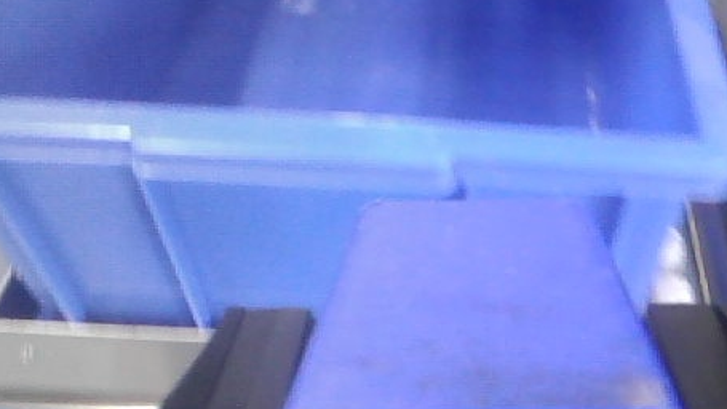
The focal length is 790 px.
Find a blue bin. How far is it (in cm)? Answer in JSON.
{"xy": [484, 406], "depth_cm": 7.5}
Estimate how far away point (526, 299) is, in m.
0.09
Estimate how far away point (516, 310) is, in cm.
9.0
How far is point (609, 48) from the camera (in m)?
0.54
